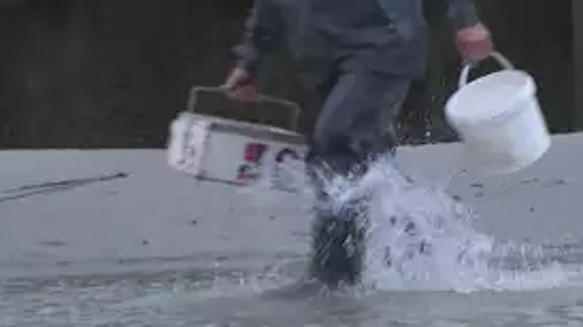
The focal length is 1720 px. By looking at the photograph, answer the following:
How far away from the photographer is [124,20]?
9928mm

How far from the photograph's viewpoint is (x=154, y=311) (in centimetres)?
459

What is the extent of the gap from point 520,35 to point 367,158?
5501 millimetres

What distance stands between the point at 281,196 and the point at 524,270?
51.3 inches

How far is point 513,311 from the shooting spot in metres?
4.22

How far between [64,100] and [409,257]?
5.20m

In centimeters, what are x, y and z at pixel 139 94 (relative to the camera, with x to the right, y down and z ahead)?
(-88, -40, 1003)

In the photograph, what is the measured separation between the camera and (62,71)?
32.6 ft

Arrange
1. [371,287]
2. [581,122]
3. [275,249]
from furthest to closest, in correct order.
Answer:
[581,122] → [275,249] → [371,287]

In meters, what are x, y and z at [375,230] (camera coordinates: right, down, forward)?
(0.24, 0.19, 4.90)

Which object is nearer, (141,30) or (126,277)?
(126,277)

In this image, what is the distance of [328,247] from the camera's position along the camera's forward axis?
4883 mm

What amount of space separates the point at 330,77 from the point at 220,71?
518 centimetres

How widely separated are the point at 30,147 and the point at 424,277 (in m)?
5.16

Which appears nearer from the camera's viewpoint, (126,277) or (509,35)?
(126,277)

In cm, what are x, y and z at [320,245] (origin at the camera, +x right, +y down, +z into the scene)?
(8, 23, 490)

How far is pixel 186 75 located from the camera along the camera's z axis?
1005 cm

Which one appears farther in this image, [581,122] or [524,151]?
[581,122]

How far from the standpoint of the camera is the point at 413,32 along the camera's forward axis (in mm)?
4847

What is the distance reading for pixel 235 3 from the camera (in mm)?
9964

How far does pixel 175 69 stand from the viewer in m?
10.0

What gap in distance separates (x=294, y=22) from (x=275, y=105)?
0.66 meters

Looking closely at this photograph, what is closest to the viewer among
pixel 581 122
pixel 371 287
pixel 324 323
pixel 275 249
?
pixel 324 323
